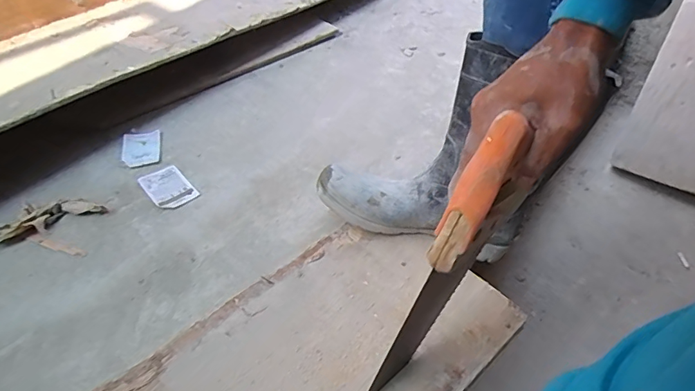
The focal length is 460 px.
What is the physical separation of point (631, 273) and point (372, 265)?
0.622 metres

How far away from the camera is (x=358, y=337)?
1.637 ft

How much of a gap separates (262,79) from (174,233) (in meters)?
0.410

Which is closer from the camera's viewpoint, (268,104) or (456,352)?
(456,352)

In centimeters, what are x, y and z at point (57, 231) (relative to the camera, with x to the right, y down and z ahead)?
(-39.0, 4.8, 62.0)

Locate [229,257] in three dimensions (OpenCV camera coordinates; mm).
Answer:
(-153, 81, 598)

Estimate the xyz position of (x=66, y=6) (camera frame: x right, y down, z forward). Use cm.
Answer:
(-58.0, -39.1, 95.2)

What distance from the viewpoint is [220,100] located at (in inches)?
33.62

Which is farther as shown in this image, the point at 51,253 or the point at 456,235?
the point at 51,253

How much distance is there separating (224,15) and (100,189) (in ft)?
1.460

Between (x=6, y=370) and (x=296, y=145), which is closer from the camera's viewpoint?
(x=6, y=370)

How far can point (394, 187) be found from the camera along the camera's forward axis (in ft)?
1.914

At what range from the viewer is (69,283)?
56.7cm

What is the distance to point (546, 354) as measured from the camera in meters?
0.803

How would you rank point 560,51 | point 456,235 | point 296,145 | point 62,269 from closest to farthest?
point 560,51, point 456,235, point 62,269, point 296,145

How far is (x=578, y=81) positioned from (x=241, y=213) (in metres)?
0.476

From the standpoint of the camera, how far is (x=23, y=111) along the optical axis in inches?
24.81

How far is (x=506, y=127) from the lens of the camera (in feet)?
1.010

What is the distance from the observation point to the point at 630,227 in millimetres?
984

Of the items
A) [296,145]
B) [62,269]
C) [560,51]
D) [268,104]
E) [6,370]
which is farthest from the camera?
[268,104]

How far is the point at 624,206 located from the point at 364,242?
730mm

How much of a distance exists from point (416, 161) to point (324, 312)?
0.312 m

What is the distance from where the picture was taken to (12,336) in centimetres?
51.4
